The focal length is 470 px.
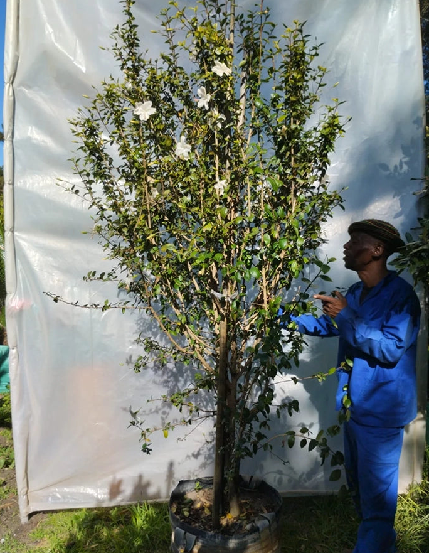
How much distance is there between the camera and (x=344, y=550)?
265 centimetres

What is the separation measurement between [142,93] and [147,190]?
15.8 inches

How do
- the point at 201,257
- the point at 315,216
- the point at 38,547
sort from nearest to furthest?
the point at 201,257 → the point at 315,216 → the point at 38,547

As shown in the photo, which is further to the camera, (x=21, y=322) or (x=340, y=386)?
(x=21, y=322)

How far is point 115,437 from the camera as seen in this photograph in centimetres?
301

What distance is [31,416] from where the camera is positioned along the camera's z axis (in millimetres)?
2958

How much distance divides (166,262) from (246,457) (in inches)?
64.6

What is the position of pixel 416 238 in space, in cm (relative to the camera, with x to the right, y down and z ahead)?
(124, -24, 288)

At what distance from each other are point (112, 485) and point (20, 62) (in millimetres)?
2694

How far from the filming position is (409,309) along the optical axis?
2089mm

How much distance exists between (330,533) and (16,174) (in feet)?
9.41

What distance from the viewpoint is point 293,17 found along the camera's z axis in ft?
9.24

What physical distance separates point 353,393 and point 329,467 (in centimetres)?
108

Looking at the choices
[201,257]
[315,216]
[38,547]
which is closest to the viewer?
[201,257]

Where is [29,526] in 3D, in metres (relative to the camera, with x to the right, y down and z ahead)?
(-1.18, 1.59, 2.96)

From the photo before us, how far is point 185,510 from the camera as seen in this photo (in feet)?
7.56

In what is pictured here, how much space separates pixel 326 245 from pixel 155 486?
1920 mm

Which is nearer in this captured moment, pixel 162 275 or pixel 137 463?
pixel 162 275

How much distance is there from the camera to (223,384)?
207cm

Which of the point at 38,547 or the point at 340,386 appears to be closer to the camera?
the point at 340,386

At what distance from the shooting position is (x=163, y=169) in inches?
77.2

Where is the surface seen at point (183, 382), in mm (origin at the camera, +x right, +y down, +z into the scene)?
(-201, 687, 3023)

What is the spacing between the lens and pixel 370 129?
9.48 ft
